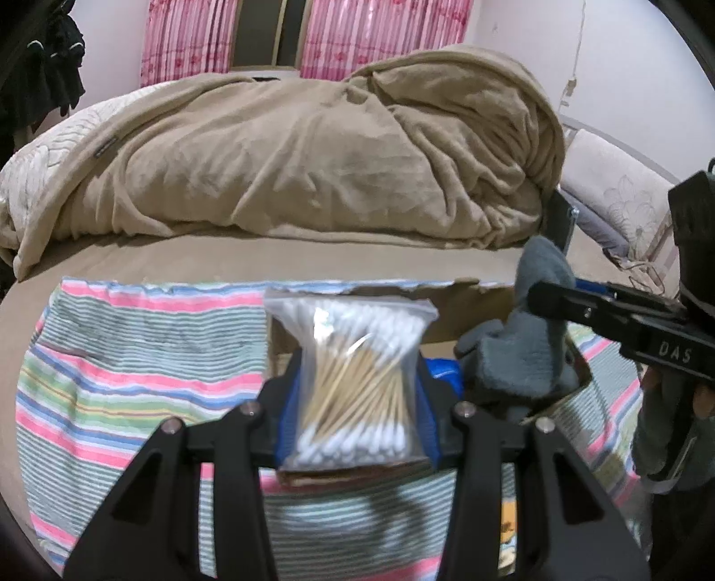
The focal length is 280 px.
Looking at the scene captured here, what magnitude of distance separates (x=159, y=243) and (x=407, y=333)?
39.5 cm

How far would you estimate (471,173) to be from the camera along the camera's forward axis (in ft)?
1.36

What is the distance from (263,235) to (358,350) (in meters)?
0.33

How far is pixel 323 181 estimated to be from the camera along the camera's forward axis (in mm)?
361

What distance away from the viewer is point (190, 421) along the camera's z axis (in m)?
0.16

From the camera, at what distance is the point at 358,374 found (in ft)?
0.32

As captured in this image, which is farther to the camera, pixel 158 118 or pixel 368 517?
pixel 158 118

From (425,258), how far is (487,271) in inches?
4.75

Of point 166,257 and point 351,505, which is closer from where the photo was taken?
point 351,505

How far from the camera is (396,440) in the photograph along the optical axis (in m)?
0.09

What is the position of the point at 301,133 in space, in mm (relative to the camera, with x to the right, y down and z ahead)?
(-78, -224, 344)

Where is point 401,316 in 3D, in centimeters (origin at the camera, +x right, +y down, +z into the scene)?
(2.0, 1.2, 11.6)

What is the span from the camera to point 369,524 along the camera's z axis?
0.13 meters

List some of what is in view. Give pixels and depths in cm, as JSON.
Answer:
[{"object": "striped cloth", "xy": [134, 380], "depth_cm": 17.6}, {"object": "beige blanket", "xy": [335, 157], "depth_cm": 35.7}]

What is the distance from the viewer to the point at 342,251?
395 mm

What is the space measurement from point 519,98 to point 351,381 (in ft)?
1.75

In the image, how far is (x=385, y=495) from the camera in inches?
5.74
